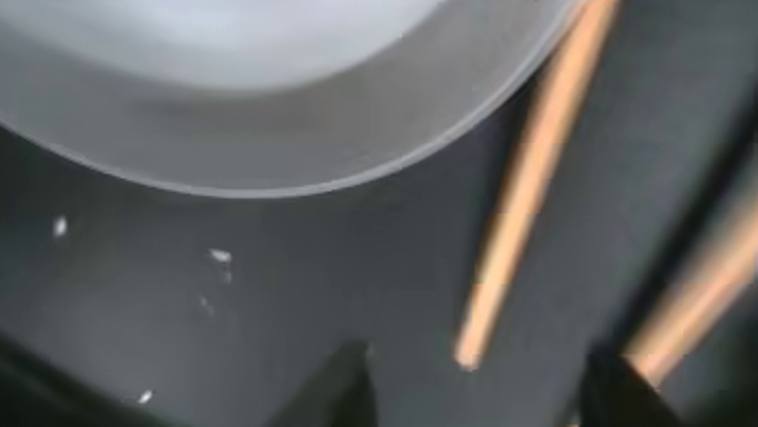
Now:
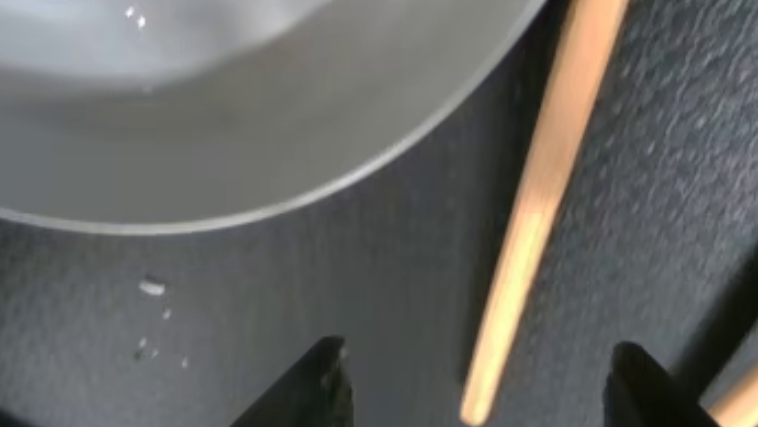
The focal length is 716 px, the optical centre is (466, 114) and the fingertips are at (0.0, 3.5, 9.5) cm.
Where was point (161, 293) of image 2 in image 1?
[226, 260]
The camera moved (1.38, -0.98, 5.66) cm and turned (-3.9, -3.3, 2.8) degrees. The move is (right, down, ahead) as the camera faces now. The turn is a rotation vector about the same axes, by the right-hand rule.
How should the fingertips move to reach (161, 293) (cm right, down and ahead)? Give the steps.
In image 1: (226, 260)
Lens distortion: small
Corrected for the turn = (226, 260) rotated by (3.9, 3.3, -2.8) degrees = (280, 218)
Shift in x = 280 − 161 = 119 px
Pixels from centre = 280 − 466 = -186 px
Depth = (focal length × move right − pixels from centre × move ahead) / shift = (716 × 1.38 − (-186) × 5.66) / 119 = (988.08 − (-1052.76)) / 119 = 2040.84 / 119 = 17.1 cm
Right of the camera = (x − centre x) × depth / focal length = (161 − 466) × 17.1 / 716 = -7.3 cm
Down from the camera = (y − centre y) × depth / focal length = (293 − 114) × 17.1 / 716 = 4.3 cm
From the fingertips = (right, down, depth) − fingertips = (-7.3, 4.3, 17.1) − (0.0, 3.5, 9.5) = (-7.3, 0.8, 7.6) cm
Between the fingers? no
